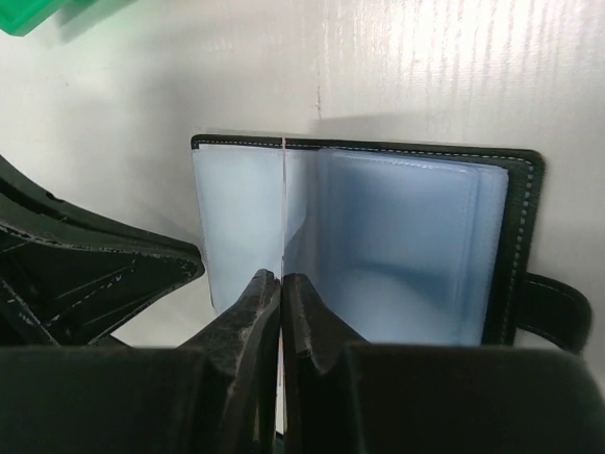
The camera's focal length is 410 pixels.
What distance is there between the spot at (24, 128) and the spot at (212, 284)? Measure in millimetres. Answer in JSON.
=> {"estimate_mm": 257}
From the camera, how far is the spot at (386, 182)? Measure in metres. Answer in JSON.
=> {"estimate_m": 0.159}
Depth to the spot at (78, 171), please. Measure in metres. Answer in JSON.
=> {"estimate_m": 0.308}
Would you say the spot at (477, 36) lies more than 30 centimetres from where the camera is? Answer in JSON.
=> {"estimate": false}
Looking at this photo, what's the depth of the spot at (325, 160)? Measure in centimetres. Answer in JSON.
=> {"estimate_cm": 17.1}
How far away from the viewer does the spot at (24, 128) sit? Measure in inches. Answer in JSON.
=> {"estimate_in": 13.7}
